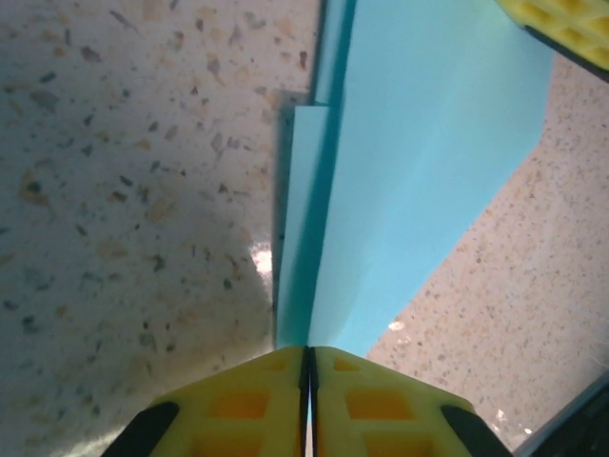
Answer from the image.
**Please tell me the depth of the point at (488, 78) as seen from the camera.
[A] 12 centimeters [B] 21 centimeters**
A

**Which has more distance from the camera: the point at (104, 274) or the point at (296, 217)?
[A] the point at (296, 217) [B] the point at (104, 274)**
A

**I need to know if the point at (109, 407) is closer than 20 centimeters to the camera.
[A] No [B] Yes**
B

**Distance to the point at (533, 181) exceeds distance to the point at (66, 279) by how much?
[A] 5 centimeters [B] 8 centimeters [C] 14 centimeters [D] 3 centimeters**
B

